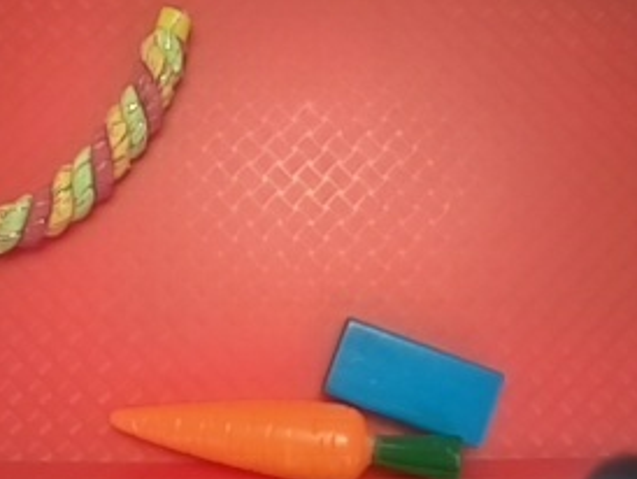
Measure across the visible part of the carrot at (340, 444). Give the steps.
Physical span ≈ 11.0 cm
Edges: (152, 444), (456, 444)
Span in pixels = 456 - 152 = 304 px
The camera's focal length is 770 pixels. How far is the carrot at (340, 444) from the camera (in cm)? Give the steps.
Distance from the camera = focal length × physical span / span in pixels = 770 × 11.0 / 304 = 27.9 cm
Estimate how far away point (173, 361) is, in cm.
29.0
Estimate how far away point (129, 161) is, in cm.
29.0
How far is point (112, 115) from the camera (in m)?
0.289
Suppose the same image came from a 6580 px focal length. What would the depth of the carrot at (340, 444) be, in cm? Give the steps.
Distance from the camera = focal length × physical span / span in pixels = 6580 × 11.0 / 304 = 238.1 cm
